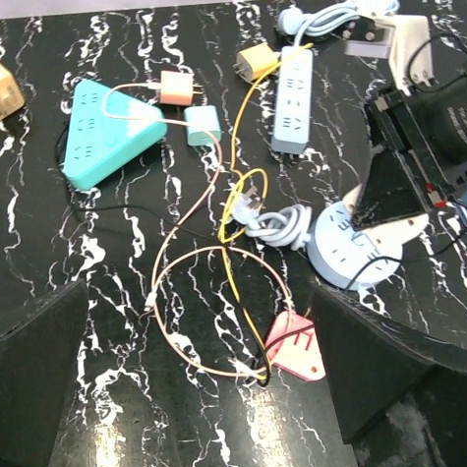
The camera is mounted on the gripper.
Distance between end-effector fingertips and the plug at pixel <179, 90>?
16.4 inches
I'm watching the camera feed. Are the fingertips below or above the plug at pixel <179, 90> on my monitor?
below
